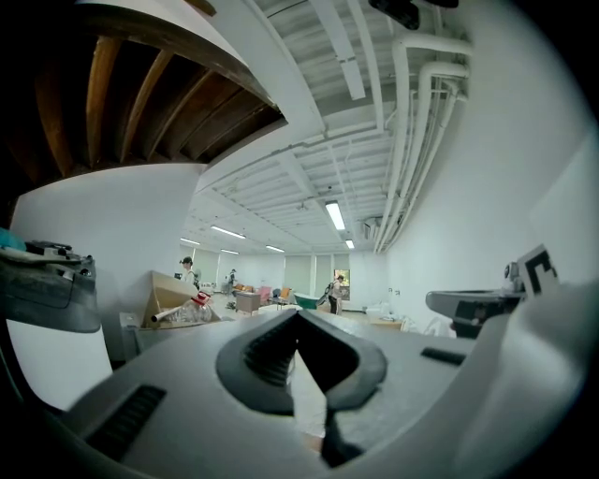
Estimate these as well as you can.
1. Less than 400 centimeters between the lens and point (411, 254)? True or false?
True
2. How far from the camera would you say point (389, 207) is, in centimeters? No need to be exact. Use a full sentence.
The distance between the lens and point (389, 207) is 187 centimeters.
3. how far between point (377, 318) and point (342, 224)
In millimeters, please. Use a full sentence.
A straight line from point (377, 318) to point (342, 224) would be 2037 millimeters long.
